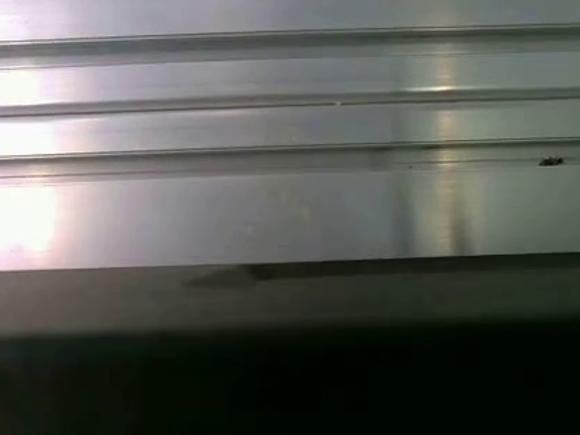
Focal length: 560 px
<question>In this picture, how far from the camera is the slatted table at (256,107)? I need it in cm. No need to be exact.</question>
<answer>21 centimetres</answer>
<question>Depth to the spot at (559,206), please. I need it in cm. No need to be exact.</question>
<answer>22 centimetres</answer>
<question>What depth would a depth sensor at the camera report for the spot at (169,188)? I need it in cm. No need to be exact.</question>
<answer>21 centimetres</answer>
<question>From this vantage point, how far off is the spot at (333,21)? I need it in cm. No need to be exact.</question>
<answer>20 centimetres</answer>
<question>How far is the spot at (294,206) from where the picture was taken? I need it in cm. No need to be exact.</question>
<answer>21 centimetres</answer>
